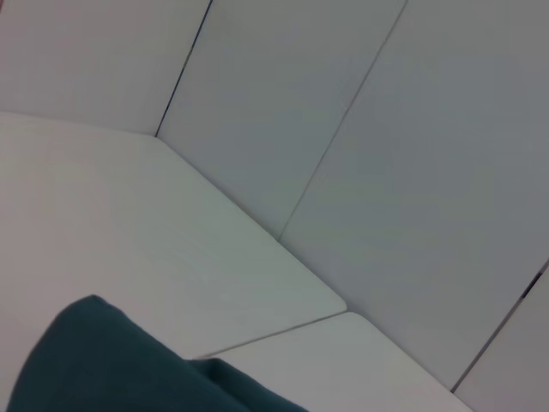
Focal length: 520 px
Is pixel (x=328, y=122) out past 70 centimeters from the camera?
Yes.
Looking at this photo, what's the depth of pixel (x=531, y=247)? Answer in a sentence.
Its depth is about 72.5 centimeters.
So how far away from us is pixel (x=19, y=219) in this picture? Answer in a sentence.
It's 64.5 centimeters away.
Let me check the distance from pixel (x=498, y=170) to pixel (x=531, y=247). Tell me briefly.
Somewhere around 11.6 centimeters.
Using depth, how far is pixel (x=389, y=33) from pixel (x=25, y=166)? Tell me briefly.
Best guess: 59.3 centimeters.
